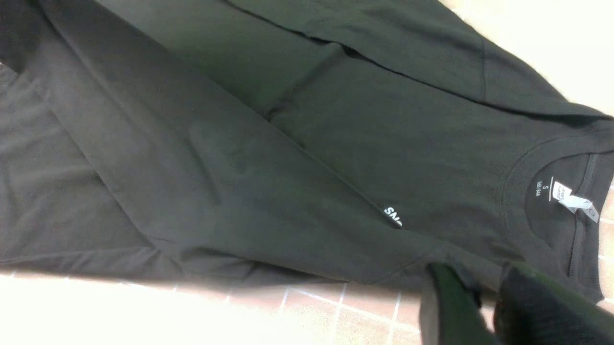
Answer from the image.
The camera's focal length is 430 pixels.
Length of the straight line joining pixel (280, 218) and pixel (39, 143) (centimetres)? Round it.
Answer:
27 centimetres
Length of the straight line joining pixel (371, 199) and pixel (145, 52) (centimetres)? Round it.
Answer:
31 centimetres
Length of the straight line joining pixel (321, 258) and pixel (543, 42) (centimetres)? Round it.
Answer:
37 centimetres
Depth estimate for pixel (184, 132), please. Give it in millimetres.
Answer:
459 millimetres
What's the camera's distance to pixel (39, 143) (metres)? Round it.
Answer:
0.45 metres
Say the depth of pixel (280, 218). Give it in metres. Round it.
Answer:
0.41 metres
